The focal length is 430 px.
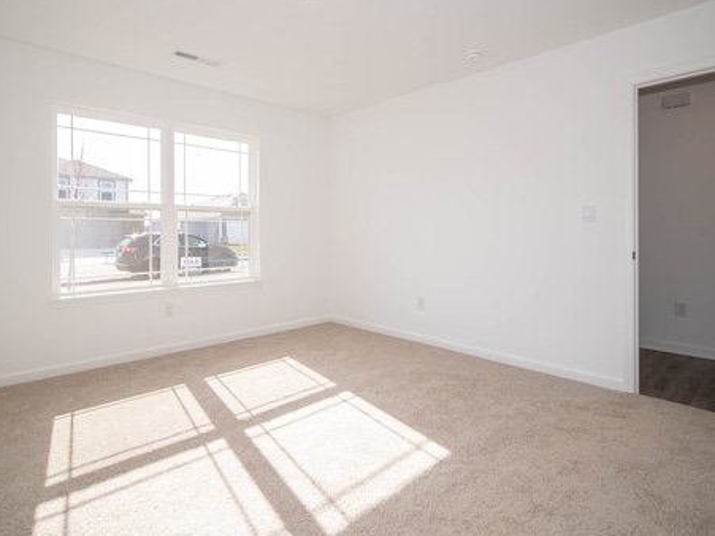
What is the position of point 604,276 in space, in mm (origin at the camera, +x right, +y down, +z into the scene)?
(1800, 45, 3282)

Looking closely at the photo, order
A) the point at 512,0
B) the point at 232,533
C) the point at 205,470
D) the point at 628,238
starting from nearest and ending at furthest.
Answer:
the point at 232,533 → the point at 205,470 → the point at 512,0 → the point at 628,238

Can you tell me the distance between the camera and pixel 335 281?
17.7ft

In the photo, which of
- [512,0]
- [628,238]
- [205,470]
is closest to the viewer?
[205,470]

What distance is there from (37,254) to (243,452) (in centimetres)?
234

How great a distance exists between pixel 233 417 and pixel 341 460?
0.83 metres

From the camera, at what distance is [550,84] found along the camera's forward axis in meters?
3.40

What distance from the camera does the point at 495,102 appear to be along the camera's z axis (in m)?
3.73

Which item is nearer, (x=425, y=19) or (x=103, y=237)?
(x=425, y=19)

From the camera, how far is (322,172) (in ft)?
17.2

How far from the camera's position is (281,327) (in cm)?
491

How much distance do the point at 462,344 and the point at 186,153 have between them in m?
3.24

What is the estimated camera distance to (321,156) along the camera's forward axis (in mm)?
5218

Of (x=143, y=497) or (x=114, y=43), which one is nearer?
(x=143, y=497)

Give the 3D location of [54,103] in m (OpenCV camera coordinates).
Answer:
(-2.42, -1.31, 3.22)

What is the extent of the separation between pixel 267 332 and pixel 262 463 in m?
2.61

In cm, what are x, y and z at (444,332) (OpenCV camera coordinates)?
(83, 60, 430)

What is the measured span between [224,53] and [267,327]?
2808mm

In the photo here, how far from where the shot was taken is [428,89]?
13.8 feet

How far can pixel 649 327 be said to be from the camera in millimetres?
4496

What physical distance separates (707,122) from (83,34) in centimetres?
523

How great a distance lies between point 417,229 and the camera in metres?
4.44

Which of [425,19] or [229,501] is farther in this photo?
[425,19]
